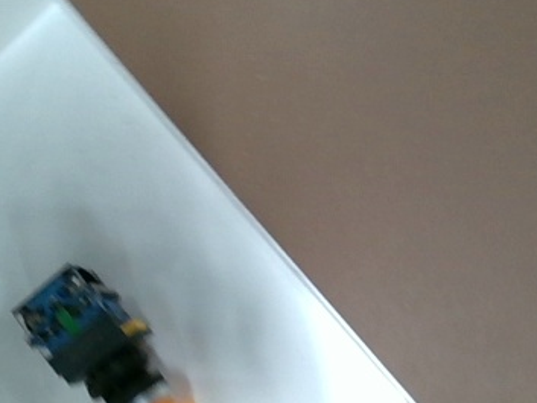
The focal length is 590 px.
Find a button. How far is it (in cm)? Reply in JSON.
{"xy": [102, 358], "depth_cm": 24.7}
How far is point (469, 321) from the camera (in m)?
0.405
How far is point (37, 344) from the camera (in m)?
0.251
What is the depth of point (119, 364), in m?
0.247
